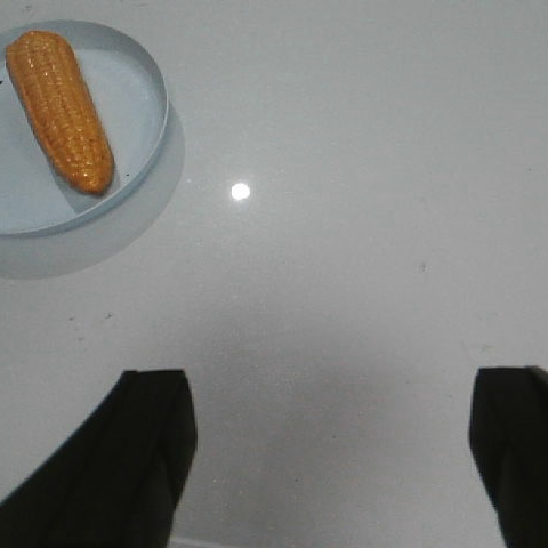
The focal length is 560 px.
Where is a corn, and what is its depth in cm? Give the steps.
Position in the image: (41, 62)
Edge pixels: (31, 126), (91, 102)
Size in pixels = sqrt((91 - 31)^2 + (126 - 102)^2) = 65 px
Real size ≈ 4.2 cm
Depth = focal length * real size / size in pixels = 560 * 4.2 / 65 = 36.2 cm
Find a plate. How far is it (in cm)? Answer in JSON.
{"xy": [10, 193], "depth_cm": 39.3}
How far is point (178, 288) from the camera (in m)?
0.361
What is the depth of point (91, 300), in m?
0.359
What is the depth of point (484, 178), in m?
0.390
